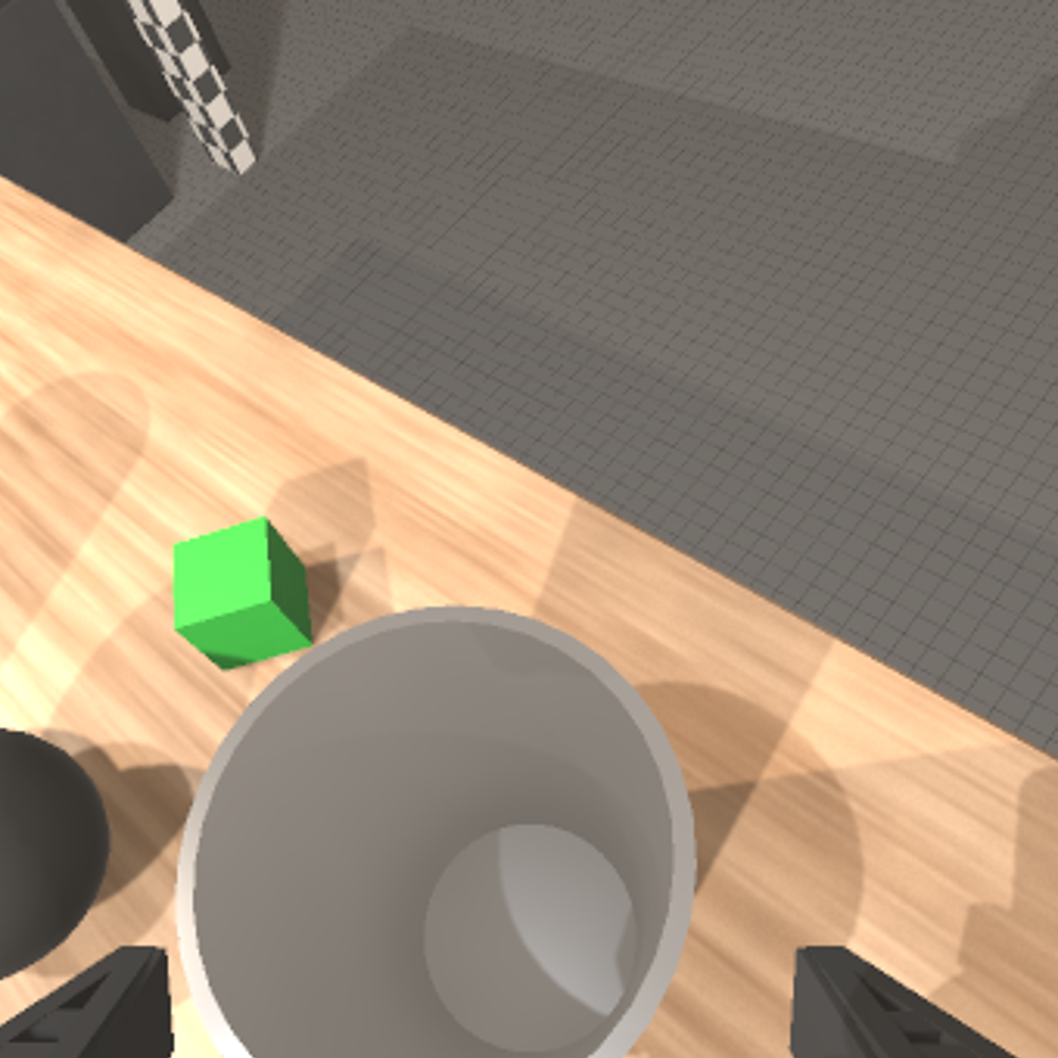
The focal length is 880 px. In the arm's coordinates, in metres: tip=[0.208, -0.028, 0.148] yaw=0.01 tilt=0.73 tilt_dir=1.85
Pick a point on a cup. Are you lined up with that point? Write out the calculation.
Cup: pixel (437, 882)
Spot straight below the gripper: (586, 1039)
Gap right in the picture ≈ -0.037 m
Gap up in the picture ≈ 0.035 m
Picture right, in the arm's axes = (cos(yaw), sin(yaw)) = (cos(0.01), sin(0.01)) = (1.000, 0.010)
Picture up, in the arm's axes = (-sin(yaw), cos(yaw)) = (-0.010, 1.000)
Move = gap right · picture right + gap up · picture up = -0.037 · (1.000, 0.010) + 0.035 · (-0.010, 1.000) = (-0.037, 0.035) m
Goal = tip + move = (0.208, -0.028) + (-0.037, 0.035) = (0.171, 0.007) m
Distance to move = √((-0.037)² + 0.035²) = 0.051 m
Lined up (within 0.02 m)? 0.051 ≥ 0.02, so no
